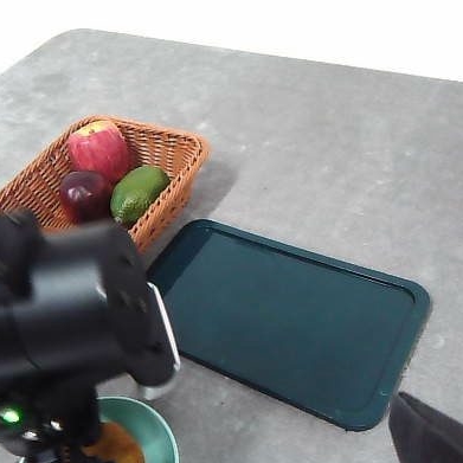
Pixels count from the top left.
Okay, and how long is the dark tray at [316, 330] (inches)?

I'd put the dark tray at [316, 330] at 10.5 in.

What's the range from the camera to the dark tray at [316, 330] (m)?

The camera is 0.488 m from the dark tray at [316, 330].

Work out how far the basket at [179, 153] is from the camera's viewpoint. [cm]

About 62.4 cm.

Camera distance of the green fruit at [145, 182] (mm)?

It's roughly 578 mm from the lens.

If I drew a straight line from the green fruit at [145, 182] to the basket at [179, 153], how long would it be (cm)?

7.3 cm

